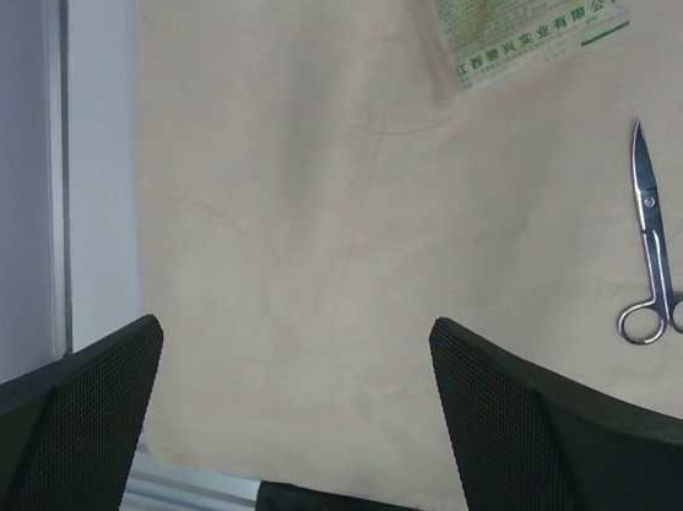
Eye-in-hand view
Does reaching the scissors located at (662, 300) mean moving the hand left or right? right
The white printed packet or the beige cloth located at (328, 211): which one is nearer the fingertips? beige cloth
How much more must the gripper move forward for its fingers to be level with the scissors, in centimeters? 8.3
